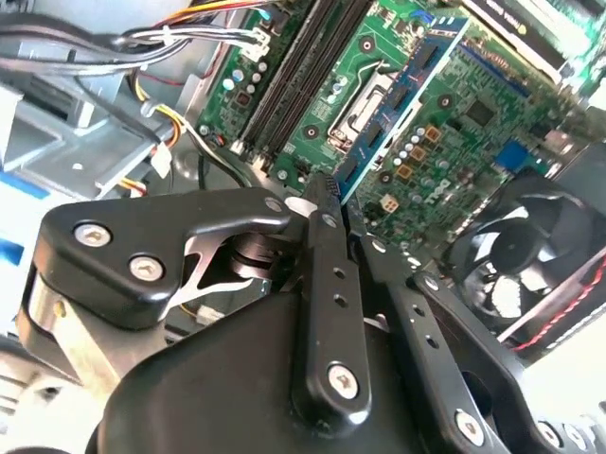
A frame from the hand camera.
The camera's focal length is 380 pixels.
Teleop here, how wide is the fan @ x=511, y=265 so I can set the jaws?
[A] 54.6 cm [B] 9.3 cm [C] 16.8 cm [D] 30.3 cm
B
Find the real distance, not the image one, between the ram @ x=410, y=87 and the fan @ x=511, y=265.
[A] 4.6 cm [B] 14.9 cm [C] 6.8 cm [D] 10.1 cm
B
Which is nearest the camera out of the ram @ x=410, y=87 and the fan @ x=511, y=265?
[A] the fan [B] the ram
B
